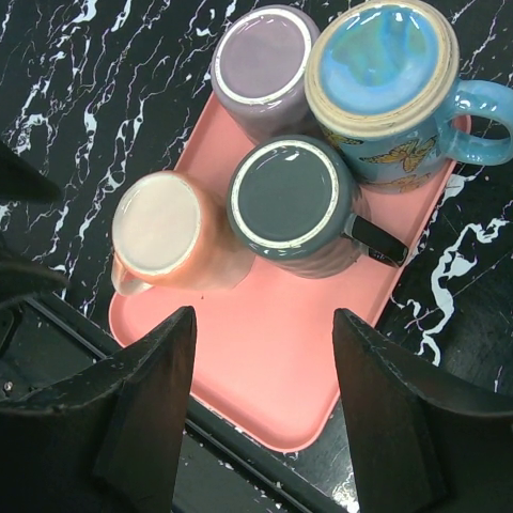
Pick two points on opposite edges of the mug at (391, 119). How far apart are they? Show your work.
Actual size ≈ 8.3 cm
Opposite edges: (348, 162), (459, 54)
Size in the image = √((459 − 348)² + (162 − 54)²) = 155 px
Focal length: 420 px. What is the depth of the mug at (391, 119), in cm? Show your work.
Distance = focal length × actual size ÷ size in the image = 420 × 8.3 ÷ 155 = 22.5 cm
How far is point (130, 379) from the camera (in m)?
0.08
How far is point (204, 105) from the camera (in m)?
0.40
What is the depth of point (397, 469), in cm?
7.6
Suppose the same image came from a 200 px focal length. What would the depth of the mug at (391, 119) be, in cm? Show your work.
Distance = focal length × actual size ÷ size in the image = 200 × 8.3 ÷ 155 = 10.7 cm
